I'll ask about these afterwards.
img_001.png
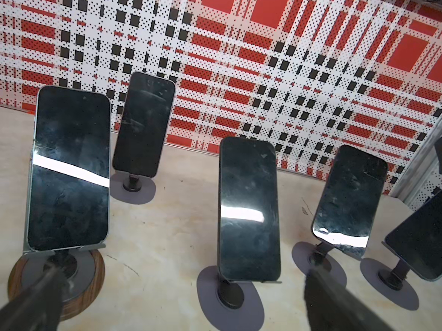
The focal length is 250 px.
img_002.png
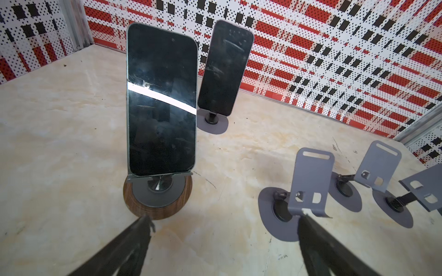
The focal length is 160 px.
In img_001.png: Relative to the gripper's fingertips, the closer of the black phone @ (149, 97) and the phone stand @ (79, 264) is the phone stand.
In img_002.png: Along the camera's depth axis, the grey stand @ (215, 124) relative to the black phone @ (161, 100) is farther.
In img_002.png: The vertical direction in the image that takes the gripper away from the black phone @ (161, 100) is down.
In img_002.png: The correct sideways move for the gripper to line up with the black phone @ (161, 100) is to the left.
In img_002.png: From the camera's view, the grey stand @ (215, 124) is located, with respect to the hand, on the left.
